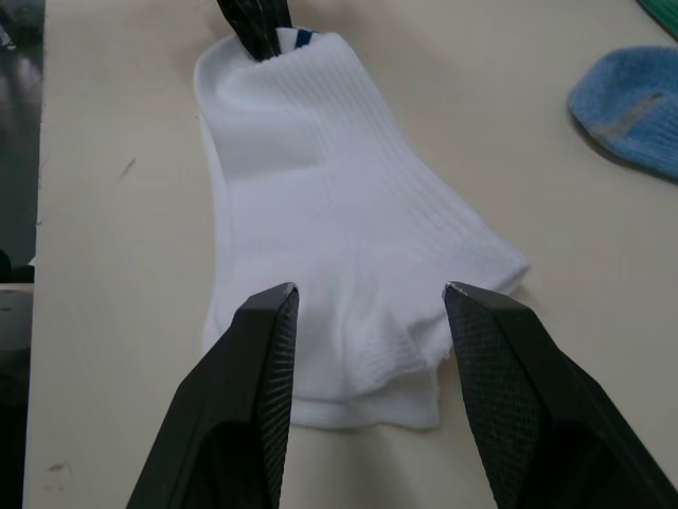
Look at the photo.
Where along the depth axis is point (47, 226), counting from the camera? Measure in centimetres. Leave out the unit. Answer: 18.5
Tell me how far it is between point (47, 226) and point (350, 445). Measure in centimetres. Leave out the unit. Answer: 16.3
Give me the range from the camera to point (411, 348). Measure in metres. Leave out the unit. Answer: 0.121
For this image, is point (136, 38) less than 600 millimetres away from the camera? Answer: yep
